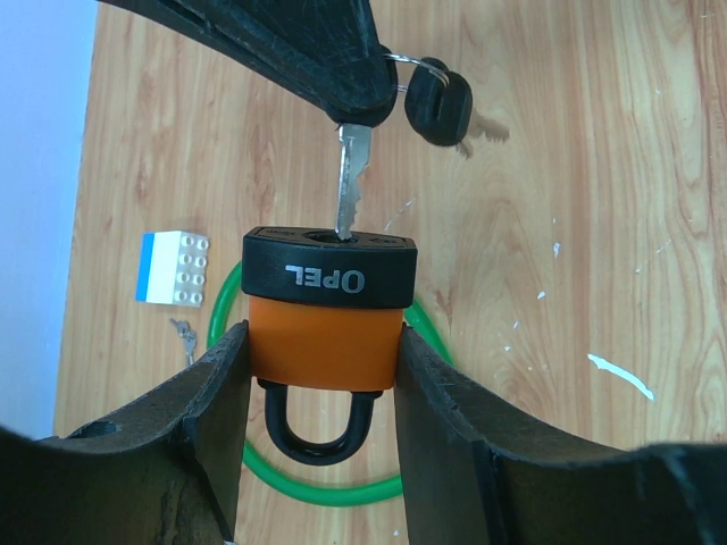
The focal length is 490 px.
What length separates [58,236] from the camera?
0.597 m

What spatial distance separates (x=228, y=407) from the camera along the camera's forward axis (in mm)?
99

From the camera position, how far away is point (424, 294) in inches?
12.38

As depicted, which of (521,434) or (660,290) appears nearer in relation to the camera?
(521,434)

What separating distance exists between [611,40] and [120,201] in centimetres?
48.9

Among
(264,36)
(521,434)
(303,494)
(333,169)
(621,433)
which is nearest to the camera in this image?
(521,434)

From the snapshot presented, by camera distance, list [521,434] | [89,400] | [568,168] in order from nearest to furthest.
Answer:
[521,434] < [568,168] < [89,400]

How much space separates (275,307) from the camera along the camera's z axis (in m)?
0.127

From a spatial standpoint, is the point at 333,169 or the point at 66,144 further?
the point at 66,144

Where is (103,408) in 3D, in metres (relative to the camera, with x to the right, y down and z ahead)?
(-0.276, 0.144, 0.500)

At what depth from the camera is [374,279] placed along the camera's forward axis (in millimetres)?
124

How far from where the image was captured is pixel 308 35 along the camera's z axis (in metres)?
0.118

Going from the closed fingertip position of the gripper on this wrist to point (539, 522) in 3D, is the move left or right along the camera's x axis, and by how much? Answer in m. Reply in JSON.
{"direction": "right", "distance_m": 0.032}

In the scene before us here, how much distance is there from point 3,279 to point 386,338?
1.952 feet

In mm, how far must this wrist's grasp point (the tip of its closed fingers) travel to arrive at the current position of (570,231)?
178

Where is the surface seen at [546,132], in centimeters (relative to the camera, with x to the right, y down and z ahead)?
(10.4, -8.0, 28.6)

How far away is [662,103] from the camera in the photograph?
25.6cm

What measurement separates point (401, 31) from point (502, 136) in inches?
4.70

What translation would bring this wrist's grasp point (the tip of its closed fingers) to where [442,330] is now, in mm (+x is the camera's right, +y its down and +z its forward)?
(59, 17, 155)

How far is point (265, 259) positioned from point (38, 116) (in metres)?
0.631

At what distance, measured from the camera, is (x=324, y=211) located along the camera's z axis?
1.212 ft

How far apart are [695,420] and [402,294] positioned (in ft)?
0.605

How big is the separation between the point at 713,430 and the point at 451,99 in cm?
19.7

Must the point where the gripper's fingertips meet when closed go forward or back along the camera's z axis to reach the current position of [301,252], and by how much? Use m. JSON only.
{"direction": "back", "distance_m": 0.027}

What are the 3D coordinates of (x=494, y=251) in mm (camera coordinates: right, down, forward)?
(76, -12, 293)

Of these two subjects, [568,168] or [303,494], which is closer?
[568,168]

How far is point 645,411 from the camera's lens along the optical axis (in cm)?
24.1
